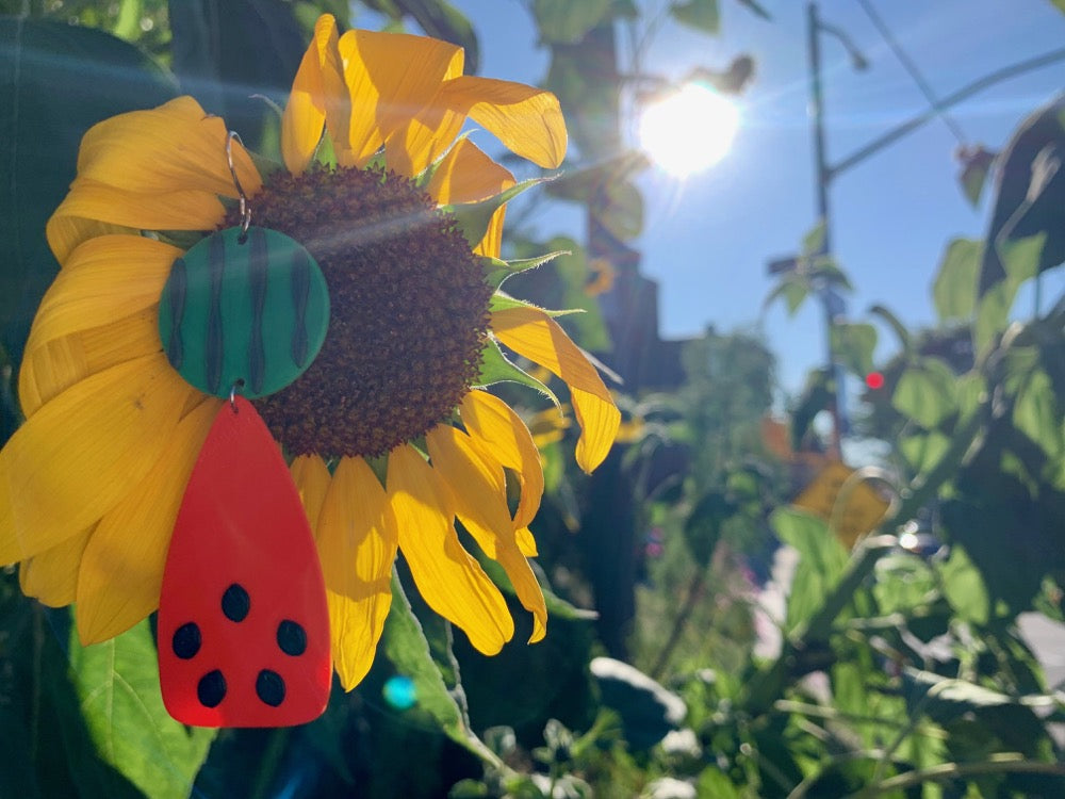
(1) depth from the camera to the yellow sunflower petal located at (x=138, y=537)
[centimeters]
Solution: Roughly 15.0 centimetres from the viewpoint.
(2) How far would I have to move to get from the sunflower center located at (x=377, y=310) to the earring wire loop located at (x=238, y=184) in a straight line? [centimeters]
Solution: My estimate is 3.1 centimetres.
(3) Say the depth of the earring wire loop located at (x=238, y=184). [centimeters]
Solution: Approximately 14.2 centimetres.
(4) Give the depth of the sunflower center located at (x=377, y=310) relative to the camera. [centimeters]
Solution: It's about 16.5 centimetres away.
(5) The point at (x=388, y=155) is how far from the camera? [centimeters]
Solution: Estimated at 16.9 centimetres.
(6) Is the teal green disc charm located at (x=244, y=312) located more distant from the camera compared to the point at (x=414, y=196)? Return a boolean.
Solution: False
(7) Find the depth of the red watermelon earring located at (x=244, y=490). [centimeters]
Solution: 13.6 centimetres, roughly.
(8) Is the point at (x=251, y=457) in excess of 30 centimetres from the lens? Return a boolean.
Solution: False
